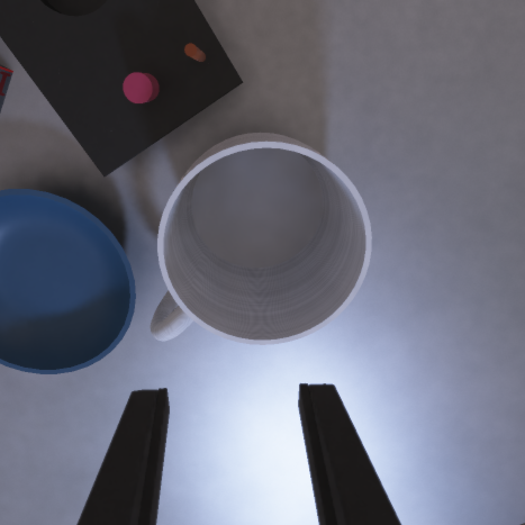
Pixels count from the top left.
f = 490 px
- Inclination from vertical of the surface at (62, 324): 66°
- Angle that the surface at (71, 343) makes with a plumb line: 44°
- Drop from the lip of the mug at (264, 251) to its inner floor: 2.9in
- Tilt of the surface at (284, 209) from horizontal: 0°
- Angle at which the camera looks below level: 69°
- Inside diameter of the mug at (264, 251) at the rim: 3.2in
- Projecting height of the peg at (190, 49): 2.1in
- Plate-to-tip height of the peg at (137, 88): 0.8in
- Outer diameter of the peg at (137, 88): 0.5in
